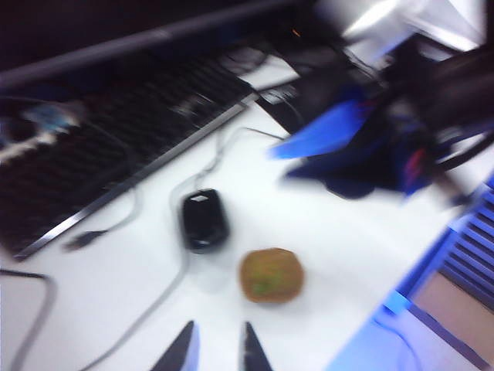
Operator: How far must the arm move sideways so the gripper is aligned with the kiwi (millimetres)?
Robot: 25 mm right
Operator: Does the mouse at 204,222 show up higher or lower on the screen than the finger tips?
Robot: higher
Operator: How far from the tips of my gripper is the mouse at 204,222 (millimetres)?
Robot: roughly 302 mm
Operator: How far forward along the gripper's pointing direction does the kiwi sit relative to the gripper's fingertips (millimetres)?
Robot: roughly 195 mm
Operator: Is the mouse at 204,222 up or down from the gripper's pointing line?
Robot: down
